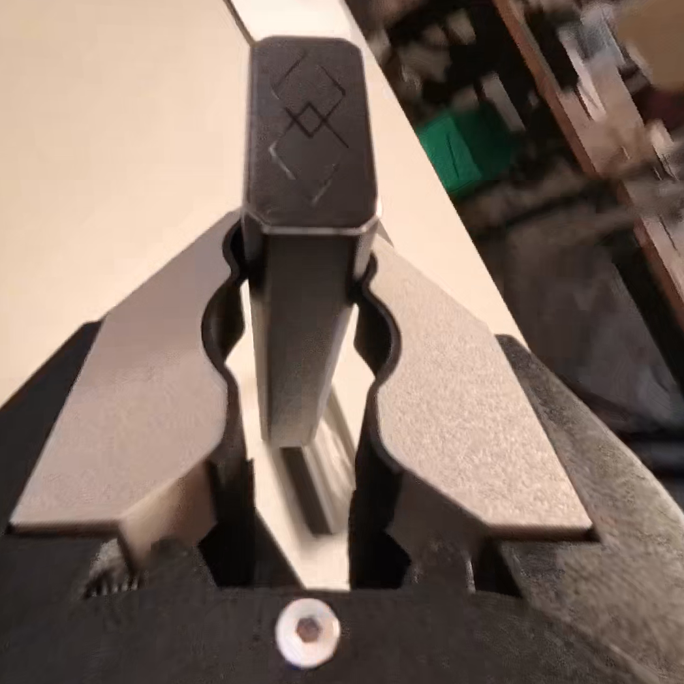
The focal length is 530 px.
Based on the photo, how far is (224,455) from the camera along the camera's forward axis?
0.075 meters

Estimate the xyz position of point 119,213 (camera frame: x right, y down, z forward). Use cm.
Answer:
(-15.4, -9.0, 34.4)

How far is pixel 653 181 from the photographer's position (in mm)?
1700

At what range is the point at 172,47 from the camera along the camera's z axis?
0.399 m

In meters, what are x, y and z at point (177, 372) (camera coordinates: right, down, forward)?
(-0.027, 0.004, 0.085)

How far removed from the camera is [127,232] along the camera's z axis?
346 mm

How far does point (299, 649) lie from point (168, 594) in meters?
0.014

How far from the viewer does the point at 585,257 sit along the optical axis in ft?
10.292

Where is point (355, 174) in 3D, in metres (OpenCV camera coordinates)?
(0.002, -0.031, 0.094)

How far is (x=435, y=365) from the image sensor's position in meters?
0.091

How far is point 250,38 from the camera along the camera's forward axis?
461 mm

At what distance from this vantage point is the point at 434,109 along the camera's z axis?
7.293 feet

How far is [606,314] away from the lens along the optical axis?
123.15 inches
